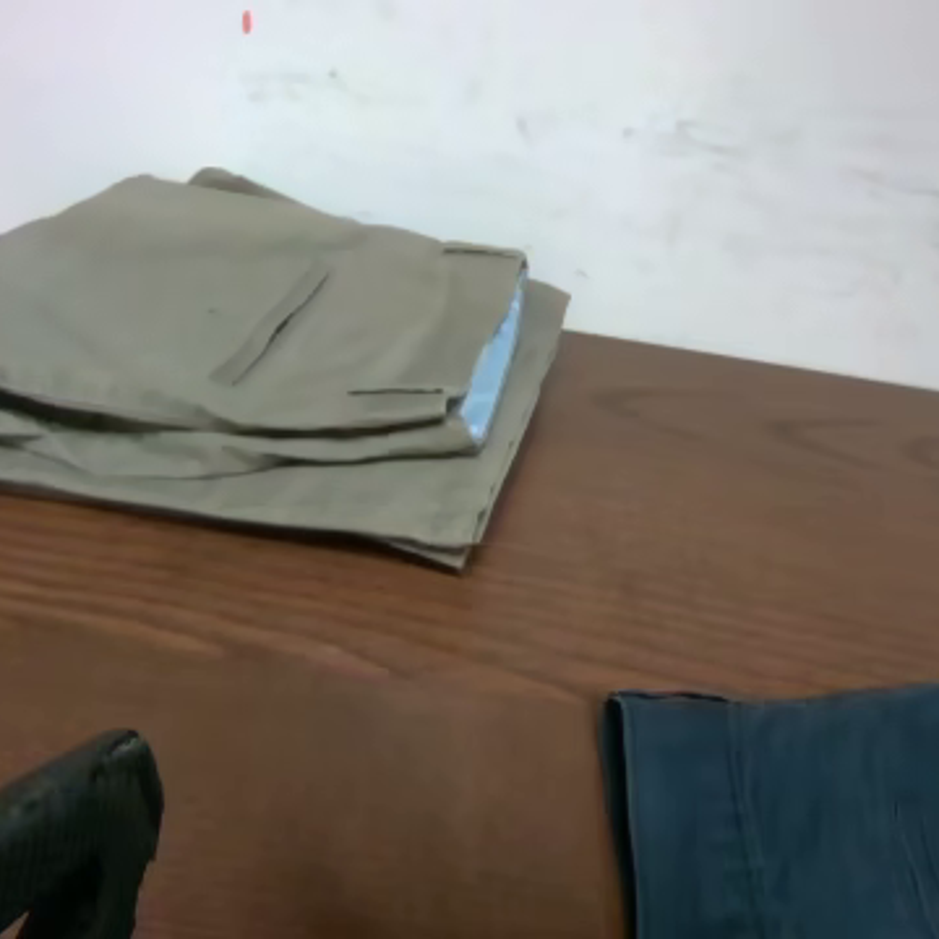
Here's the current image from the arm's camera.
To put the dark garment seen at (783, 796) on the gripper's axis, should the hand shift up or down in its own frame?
down

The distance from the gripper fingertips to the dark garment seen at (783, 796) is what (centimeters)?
22.5 centimeters

